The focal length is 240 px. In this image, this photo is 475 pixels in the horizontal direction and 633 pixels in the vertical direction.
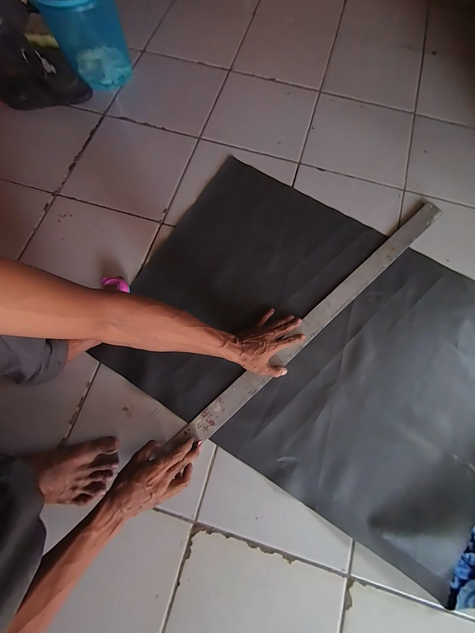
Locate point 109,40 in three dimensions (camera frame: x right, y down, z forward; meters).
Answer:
(-0.364, -0.786, 0.677)

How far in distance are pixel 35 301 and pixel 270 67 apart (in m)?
1.324

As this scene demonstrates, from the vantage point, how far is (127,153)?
2.174ft

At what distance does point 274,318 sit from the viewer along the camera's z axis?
1.781ft

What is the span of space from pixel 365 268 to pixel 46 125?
3.253 ft

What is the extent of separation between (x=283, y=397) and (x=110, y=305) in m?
0.382

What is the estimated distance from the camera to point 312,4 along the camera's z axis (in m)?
0.832

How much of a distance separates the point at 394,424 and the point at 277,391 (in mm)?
257

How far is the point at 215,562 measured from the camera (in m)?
0.436

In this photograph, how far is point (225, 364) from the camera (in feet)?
1.700

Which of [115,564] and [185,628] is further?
[115,564]

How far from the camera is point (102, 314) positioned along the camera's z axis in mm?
288

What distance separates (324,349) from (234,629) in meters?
0.525

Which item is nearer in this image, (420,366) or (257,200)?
(420,366)

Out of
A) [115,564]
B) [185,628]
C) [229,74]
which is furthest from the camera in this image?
[229,74]

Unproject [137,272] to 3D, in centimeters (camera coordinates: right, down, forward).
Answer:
(-24.7, -10.7, 58.4)

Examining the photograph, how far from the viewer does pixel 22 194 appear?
619 millimetres

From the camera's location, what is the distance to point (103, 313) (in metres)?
0.289

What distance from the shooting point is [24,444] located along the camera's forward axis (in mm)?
505

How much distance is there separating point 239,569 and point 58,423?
47.9 centimetres

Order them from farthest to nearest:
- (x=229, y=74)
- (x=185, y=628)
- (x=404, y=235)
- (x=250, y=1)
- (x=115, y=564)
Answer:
(x=250, y=1), (x=229, y=74), (x=404, y=235), (x=115, y=564), (x=185, y=628)

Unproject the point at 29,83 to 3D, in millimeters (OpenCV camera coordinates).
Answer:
(-576, -646, 657)

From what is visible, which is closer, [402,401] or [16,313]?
[16,313]
